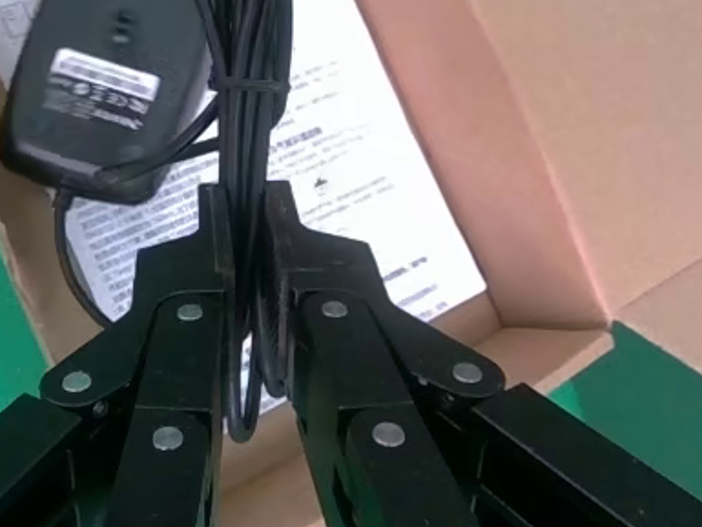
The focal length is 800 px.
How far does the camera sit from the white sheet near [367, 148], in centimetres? About 31.8 centimetres
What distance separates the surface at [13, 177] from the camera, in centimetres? About 25.0 centimetres
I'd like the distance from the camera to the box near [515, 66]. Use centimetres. About 28.6 centimetres
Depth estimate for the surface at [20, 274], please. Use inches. About 9.4 inches
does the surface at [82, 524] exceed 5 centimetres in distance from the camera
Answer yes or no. Yes
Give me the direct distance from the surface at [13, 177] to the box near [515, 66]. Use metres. About 0.176 metres
